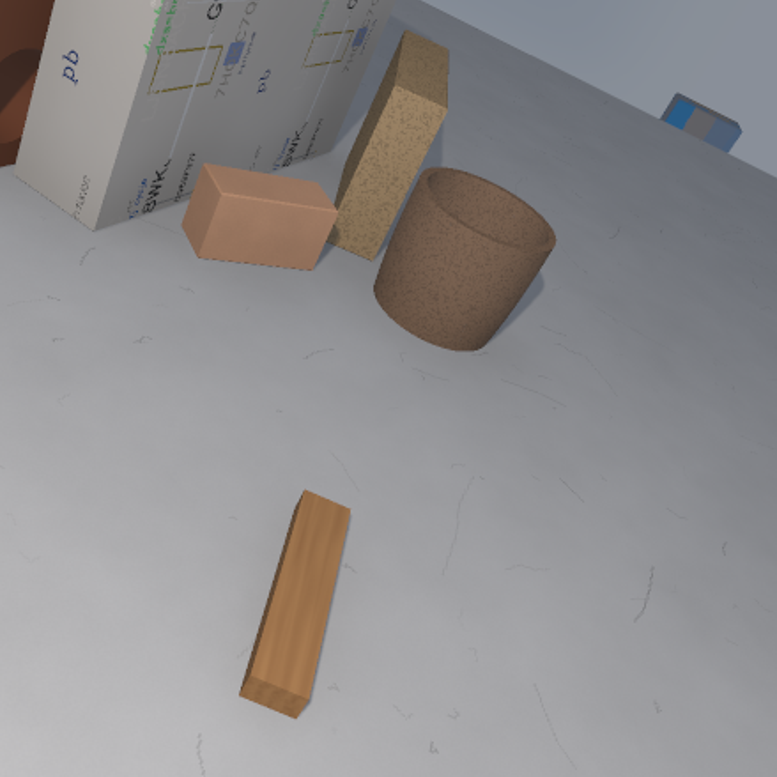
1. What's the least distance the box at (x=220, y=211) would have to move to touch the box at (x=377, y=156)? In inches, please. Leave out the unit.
0.8
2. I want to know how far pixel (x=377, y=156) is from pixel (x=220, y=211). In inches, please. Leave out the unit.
3.8
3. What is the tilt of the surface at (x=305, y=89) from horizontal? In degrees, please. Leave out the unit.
90
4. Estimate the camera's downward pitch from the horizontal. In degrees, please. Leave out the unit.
32
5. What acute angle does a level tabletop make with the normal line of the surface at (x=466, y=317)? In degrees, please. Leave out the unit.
5
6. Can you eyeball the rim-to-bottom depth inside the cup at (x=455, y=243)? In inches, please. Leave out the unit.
2.2
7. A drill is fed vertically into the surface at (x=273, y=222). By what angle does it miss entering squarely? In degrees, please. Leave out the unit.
90
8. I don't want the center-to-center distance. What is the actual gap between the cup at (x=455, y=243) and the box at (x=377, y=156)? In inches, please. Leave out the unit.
0.3
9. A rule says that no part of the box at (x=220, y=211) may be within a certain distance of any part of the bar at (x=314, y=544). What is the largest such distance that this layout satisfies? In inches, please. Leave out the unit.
6.1
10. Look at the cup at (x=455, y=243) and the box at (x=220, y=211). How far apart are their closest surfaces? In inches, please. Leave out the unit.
1.2
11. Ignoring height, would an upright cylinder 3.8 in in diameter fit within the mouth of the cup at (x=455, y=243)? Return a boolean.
false
